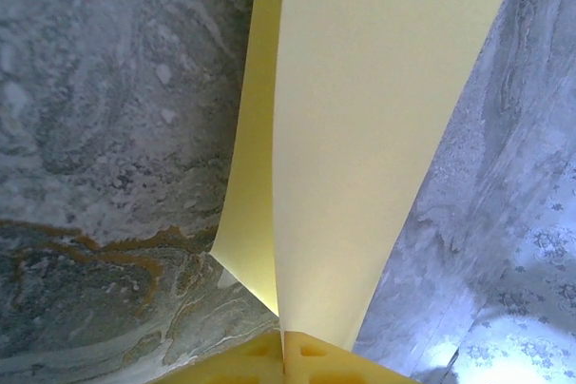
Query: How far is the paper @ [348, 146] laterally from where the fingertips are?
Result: Right: 0.7 inches.
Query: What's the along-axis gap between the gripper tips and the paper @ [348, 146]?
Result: 1.1 inches.
